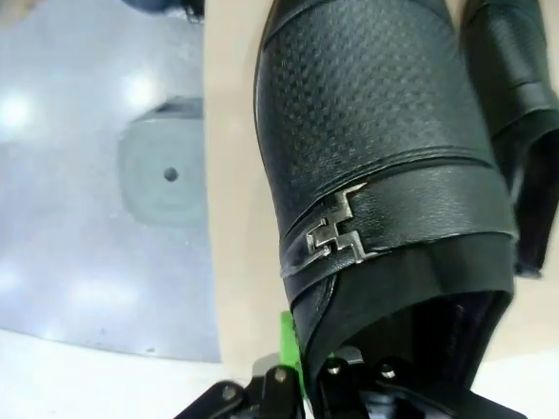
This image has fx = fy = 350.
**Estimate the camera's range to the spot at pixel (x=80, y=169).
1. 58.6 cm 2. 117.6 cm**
2

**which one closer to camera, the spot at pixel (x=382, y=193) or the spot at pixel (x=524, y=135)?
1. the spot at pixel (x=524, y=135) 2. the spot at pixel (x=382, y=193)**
2

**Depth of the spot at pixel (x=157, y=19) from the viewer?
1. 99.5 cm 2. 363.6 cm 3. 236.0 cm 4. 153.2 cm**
1

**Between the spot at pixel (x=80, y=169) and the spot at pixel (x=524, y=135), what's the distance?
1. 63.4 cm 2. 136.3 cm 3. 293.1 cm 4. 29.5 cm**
2

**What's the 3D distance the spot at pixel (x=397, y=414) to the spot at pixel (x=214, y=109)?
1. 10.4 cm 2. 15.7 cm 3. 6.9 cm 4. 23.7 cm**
4

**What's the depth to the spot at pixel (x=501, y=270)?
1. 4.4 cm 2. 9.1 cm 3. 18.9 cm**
2

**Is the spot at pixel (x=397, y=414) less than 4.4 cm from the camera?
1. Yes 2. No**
2

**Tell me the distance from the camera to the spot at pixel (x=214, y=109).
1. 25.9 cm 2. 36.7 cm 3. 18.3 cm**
1

